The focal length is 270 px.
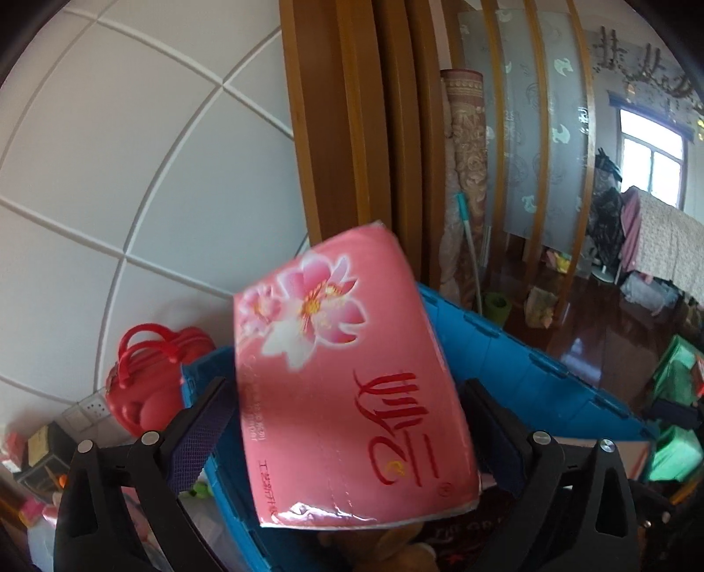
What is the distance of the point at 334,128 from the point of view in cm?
52.4

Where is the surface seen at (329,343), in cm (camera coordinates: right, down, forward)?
(-0.7, 1.5, 9.7)

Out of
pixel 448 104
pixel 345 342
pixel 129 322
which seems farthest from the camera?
pixel 448 104

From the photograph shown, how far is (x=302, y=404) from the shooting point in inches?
3.61

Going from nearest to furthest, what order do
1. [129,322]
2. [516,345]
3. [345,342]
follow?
[345,342]
[516,345]
[129,322]

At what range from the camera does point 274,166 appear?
0.589 metres

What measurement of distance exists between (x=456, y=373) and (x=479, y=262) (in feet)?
2.717

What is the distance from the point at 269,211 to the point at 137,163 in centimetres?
35.1

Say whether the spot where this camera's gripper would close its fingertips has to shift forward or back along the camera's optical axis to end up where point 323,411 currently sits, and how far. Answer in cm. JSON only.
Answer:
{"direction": "back", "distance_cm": 4.3}

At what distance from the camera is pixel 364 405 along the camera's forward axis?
3.27 inches

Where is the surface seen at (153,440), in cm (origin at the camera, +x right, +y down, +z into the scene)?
(-6.1, 4.4, 6.1)

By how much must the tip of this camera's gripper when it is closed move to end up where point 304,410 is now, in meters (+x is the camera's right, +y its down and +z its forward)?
(-0.015, 0.004, -0.040)

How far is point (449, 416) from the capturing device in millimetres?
74

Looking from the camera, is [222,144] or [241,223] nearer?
[222,144]

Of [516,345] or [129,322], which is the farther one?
[129,322]

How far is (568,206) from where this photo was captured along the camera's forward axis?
0.848 m

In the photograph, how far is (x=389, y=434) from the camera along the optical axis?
77 millimetres

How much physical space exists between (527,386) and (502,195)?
1.076 metres

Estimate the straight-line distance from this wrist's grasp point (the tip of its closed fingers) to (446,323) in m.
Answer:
0.330

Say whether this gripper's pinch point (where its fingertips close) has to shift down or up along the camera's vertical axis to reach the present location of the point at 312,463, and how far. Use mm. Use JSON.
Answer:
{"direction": "down", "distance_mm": 20}

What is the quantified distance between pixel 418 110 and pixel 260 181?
20.01 inches

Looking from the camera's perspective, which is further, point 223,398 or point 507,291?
point 507,291

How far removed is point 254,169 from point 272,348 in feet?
1.932

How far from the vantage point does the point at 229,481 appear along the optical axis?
0.208 metres

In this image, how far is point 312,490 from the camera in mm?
76

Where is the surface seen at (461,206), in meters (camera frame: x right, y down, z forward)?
(0.422, -0.355, 0.907)

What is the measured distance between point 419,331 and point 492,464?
0.056 meters
